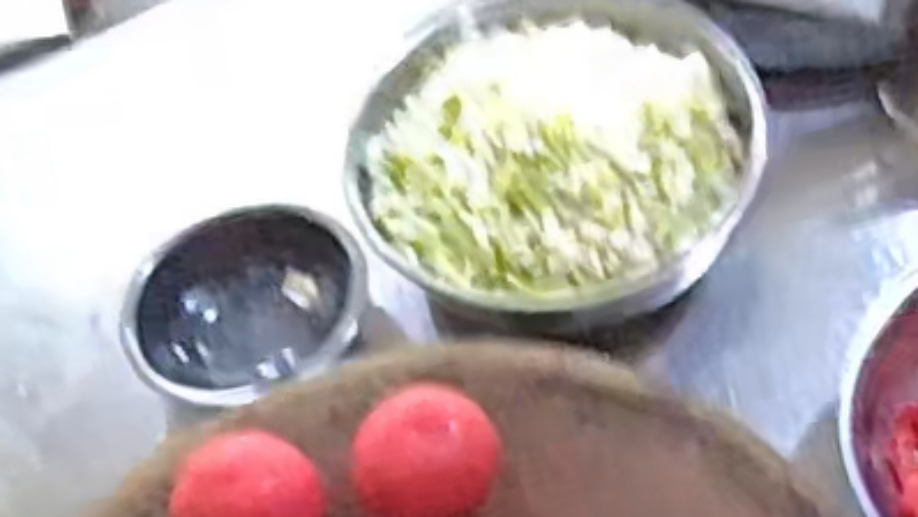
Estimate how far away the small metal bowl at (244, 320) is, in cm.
80.8
